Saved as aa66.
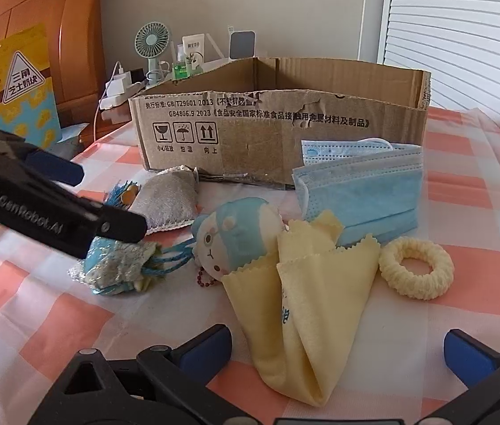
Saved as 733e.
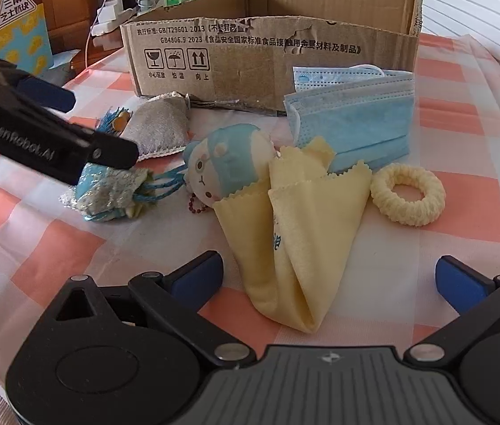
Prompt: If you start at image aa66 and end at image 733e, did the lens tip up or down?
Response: Down.

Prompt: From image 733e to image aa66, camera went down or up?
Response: Up.

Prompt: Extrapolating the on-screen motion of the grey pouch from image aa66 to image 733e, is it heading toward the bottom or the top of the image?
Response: The top.

